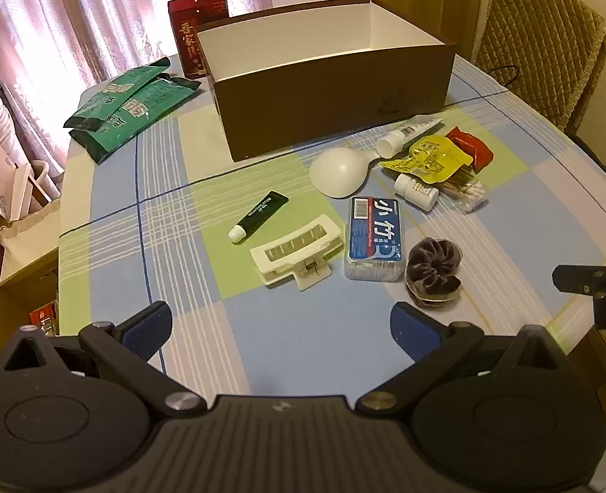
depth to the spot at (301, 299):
30.7 centimetres
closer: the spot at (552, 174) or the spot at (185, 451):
the spot at (185, 451)
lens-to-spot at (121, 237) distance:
36.0 centimetres
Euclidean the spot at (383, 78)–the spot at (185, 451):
43.8 centimetres
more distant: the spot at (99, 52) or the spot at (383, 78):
the spot at (99, 52)
